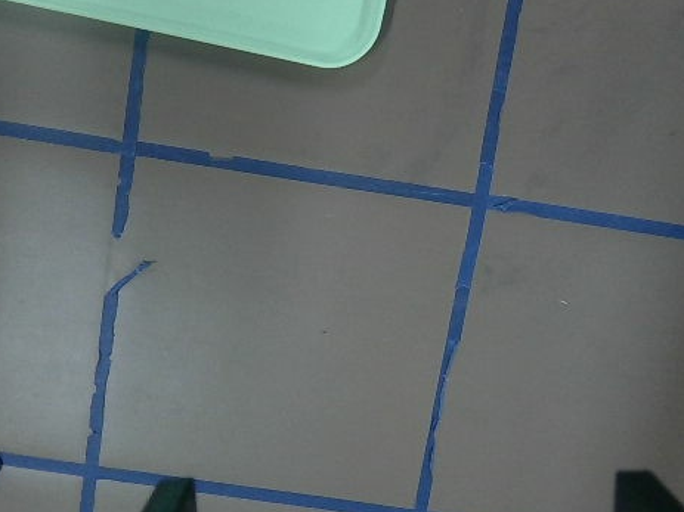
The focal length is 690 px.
pixel (x=429, y=276) distance to camera ... 47.6 cm.
3D dist pixel (x=621, y=499) to pixel (x=429, y=276) ... 33.6 cm.
nearest pick (pixel (x=630, y=347), pixel (x=621, y=499)) ... Pixel (x=621, y=499).
distance from camera to pixel (x=480, y=487) ... 49.6 cm.
pixel (x=50, y=155) depth from viewpoint ... 46.2 cm.
pixel (x=507, y=415) z distance from camera ... 49.0 cm.
pixel (x=609, y=183) camera depth ... 46.9 cm.
